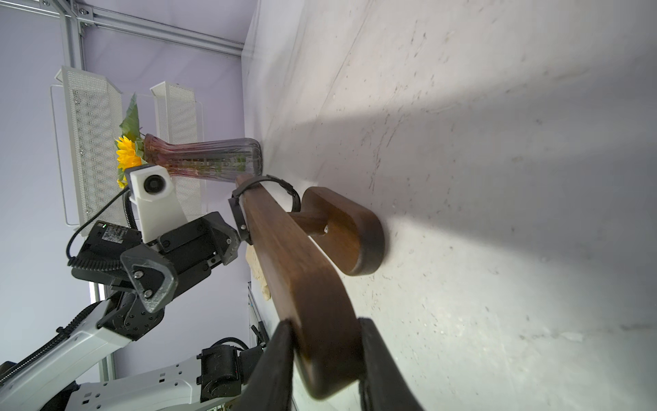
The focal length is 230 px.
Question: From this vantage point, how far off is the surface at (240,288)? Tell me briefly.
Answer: The surface at (240,288) sits about 81.5 centimetres away.

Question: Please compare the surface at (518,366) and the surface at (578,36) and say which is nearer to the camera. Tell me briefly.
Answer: It looks like the surface at (578,36) is nearer.

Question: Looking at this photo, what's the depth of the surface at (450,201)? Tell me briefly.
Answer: Roughly 12.6 centimetres.

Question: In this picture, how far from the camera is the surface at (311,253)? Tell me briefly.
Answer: Close to 10.3 centimetres.

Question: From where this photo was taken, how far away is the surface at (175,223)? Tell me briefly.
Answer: Estimated at 29.2 centimetres.

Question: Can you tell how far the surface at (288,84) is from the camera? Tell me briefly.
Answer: I'd estimate 34.2 centimetres.

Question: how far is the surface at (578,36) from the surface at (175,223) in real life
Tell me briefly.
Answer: Looks like 35.8 centimetres.

